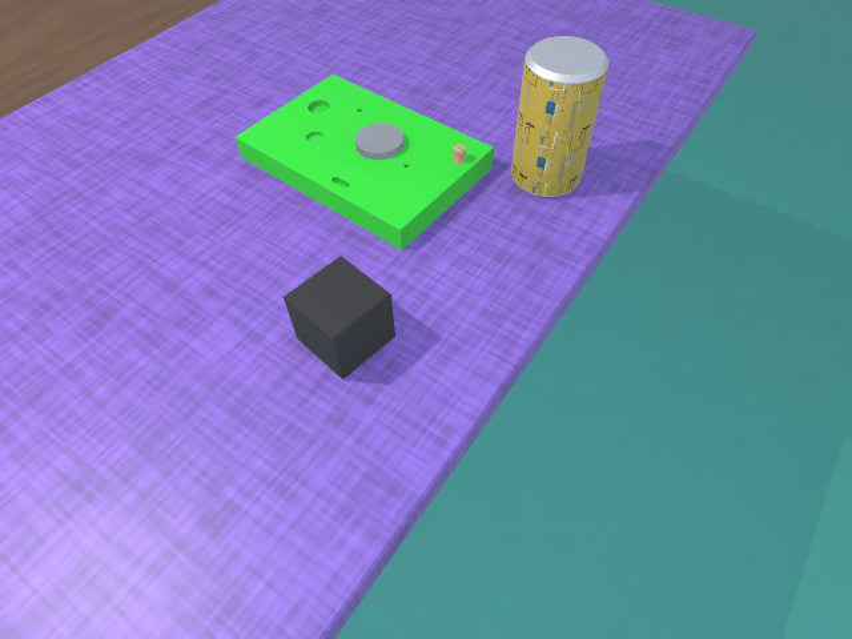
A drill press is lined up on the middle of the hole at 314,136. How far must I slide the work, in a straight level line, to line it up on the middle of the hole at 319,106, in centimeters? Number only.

5.0

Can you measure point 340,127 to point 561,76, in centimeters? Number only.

22.6

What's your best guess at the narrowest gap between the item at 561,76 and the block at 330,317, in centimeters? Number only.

19.7

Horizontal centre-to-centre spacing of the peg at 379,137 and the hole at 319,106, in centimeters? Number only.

9.1

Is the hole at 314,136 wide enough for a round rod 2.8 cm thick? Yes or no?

No.

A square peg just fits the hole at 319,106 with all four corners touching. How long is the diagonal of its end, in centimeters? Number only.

2.3

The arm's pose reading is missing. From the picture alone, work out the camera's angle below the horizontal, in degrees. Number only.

53

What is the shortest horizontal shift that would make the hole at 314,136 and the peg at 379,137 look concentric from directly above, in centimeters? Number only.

6.5

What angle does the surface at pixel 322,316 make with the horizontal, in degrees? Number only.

0

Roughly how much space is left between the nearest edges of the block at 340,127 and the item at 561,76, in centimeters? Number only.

1.9

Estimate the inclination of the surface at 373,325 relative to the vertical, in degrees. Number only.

0

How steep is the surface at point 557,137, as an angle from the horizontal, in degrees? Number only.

90

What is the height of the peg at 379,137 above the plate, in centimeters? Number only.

0.8

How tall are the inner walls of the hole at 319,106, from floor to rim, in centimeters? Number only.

0.7

